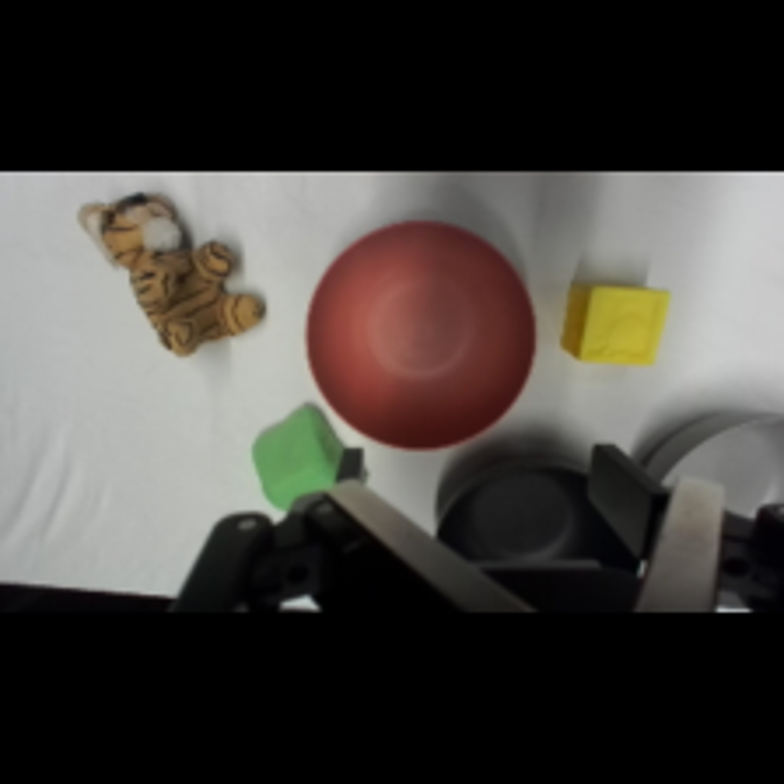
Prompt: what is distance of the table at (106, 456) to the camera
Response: That's 44.4 cm.

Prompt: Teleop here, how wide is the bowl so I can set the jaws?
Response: Approximately 17.6 cm.

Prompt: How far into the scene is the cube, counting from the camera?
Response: Estimated at 31.8 cm.

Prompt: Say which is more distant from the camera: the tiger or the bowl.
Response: Looks like the bowl.

